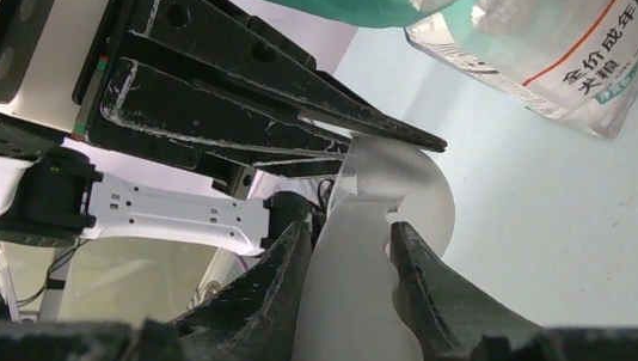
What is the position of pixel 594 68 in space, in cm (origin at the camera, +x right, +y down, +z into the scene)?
(20.7, -8.4, 36.9)

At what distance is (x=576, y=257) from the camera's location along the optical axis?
0.438 m

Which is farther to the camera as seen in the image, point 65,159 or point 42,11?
point 65,159

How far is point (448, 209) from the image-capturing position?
0.608 ft

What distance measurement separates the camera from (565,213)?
454mm

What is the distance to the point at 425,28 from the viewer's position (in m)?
0.351

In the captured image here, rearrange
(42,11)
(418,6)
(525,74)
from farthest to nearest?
(525,74)
(418,6)
(42,11)

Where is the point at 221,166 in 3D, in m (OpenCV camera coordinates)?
(-0.043, -0.006, 0.231)

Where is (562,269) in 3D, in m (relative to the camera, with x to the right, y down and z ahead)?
(0.218, 0.080, 0.448)

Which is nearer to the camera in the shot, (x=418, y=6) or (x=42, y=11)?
(x=42, y=11)

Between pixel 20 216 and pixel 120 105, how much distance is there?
0.389m

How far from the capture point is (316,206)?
2.270 ft

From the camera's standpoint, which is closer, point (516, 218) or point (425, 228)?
point (425, 228)

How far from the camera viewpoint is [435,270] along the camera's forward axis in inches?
4.01

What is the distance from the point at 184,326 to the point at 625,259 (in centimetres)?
42.3

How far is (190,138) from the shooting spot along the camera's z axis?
0.184 m

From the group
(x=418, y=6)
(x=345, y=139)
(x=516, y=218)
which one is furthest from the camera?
(x=516, y=218)

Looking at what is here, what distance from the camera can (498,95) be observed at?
1.793 ft

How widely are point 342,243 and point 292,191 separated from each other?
1.763ft

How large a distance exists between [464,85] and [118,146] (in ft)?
1.582

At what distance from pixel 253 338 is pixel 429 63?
2.049 feet

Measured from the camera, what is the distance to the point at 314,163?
231mm

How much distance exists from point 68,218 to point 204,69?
40.0 centimetres
